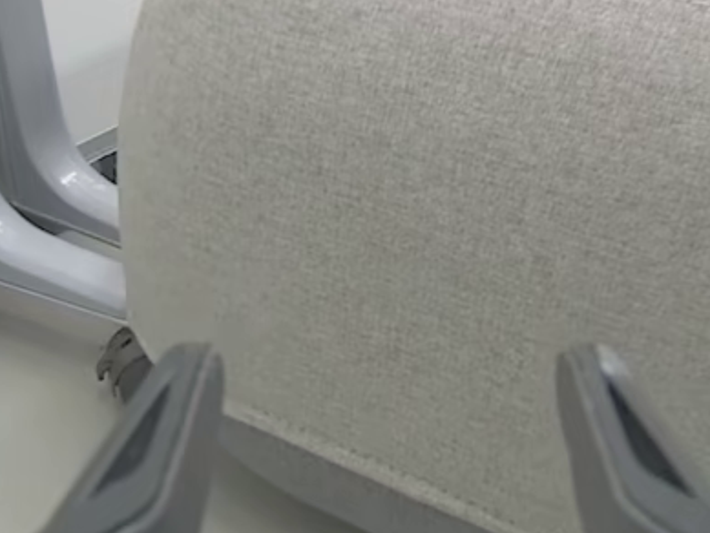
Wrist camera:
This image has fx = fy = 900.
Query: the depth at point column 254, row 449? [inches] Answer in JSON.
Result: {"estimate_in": 16.8}
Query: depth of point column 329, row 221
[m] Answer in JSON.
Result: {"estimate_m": 0.328}
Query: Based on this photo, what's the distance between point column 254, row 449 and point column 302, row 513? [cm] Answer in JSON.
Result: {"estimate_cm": 9.9}
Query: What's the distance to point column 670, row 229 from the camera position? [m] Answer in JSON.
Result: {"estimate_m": 0.264}
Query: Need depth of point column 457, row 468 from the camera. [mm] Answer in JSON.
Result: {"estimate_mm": 351}
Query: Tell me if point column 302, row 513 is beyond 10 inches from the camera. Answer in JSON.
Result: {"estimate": true}
